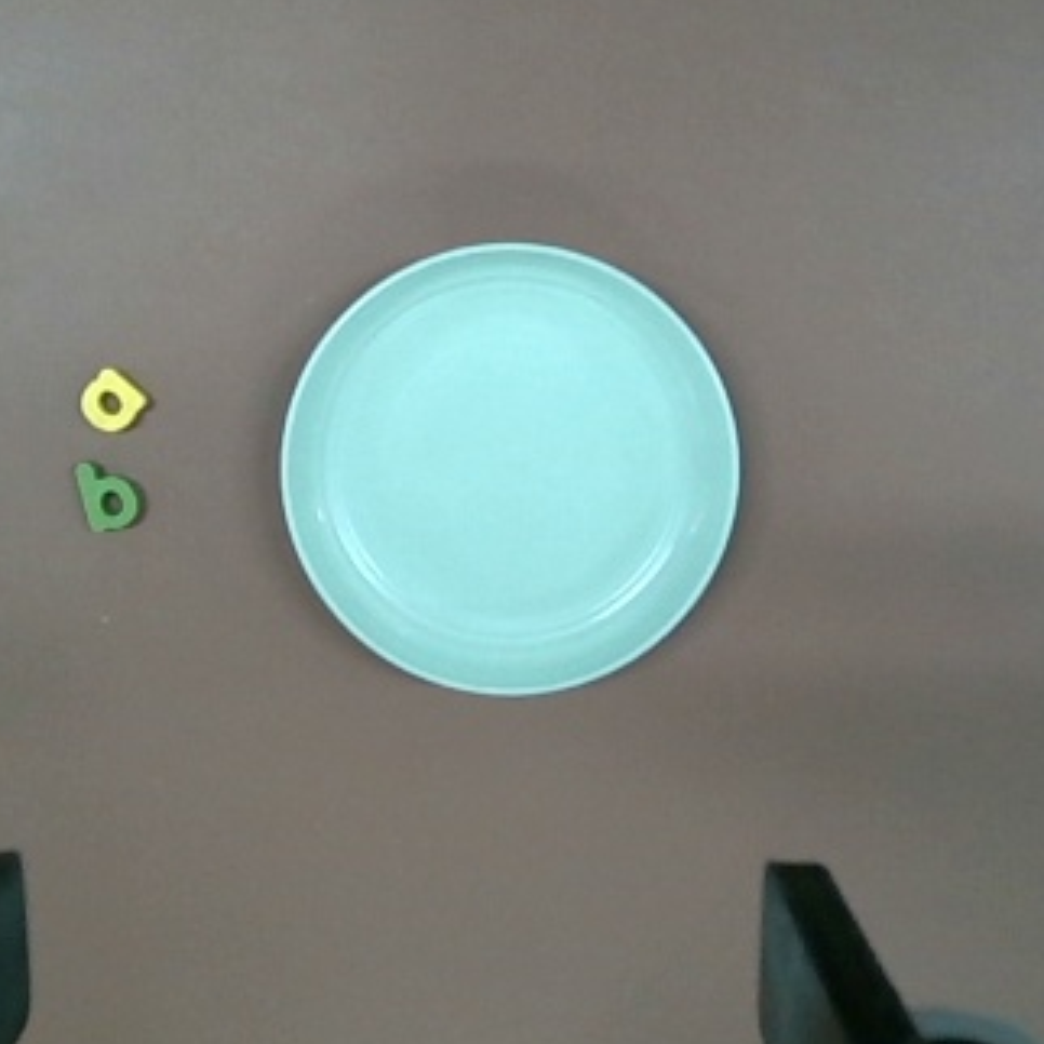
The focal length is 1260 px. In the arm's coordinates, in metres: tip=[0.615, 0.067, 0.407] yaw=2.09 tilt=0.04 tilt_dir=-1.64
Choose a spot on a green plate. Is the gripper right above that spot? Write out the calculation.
Green plate: pixel (510, 471)
Spot straight below the gripper: (485, 481)
Offset right in the image ≈ 0.011 m
Offset up in the image ≈ 0.005 m
Image right, in the arm's axes = (cos(yaw), sin(yaw)) = (cos(2.09), sin(2.09)) = (-0.496, 0.868)
Image up, in the arm's axes = (-sin(yaw), cos(yaw)) = (-0.868, -0.496)
Move = offset right × image right + offset up × image up = 0.011 × (-0.496, 0.868) + 0.005 × (-0.868, -0.496) = (-0.010, 0.007) m
Target = tip + move = (0.615, 0.067) + (-0.010, 0.007) = (0.605, 0.074) m
Distance to move = √((-0.010)² + 0.007²) = 0.012 m
Lined up (within 0.02 m)? 0.012 < 0.02, so yes
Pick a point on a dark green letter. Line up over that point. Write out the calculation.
Dark green letter: pixel (115, 500)
Spot straight below the gripper: (485, 481)
Offset right in the image ≈ -0.171 m
Offset up in the image ≈ -0.007 m
Image right, in the arm's axes = (cos(yaw), sin(yaw)) = (cos(2.09), sin(2.09)) = (-0.496, 0.868)
Image up, in the arm's axes = (-sin(yaw), cos(yaw)) = (-0.868, -0.496)
Move = offset right × image right + offset up × image up = -0.171 × (-0.496, 0.868) + (-0.007) × (-0.868, -0.496) = (0.091, -0.145) m
Target = tip + move = (0.615, 0.067) + (0.091, -0.145) = (0.706, -0.078) m
Distance to move = √(0.091² + (-0.145)²) = 0.171 m
Lined up to begin with (within 0.02 m)? 0.171 ≥ 0.02, so no
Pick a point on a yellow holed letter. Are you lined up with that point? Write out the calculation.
Yellow holed letter: pixel (115, 406)
Spot straight below the gripper: (485, 481)
Offset right in the image ≈ -0.170 m
Offset up in the image ≈ 0.036 m
Image right, in the arm's axes = (cos(yaw), sin(yaw)) = (cos(2.09), sin(2.09)) = (-0.496, 0.868)
Image up, in the arm's axes = (-sin(yaw), cos(yaw)) = (-0.868, -0.496)
Move = offset right × image right + offset up × image up = -0.170 × (-0.496, 0.868) + 0.036 × (-0.868, -0.496) = (0.053, -0.165) m
Target = tip + move = (0.615, 0.067) + (0.053, -0.165) = (0.668, -0.098) m
Distance to move = √(0.053² + (-0.165)²) = 0.173 m
Lined up (within 0.02 m)? 0.173 ≥ 0.02, so no
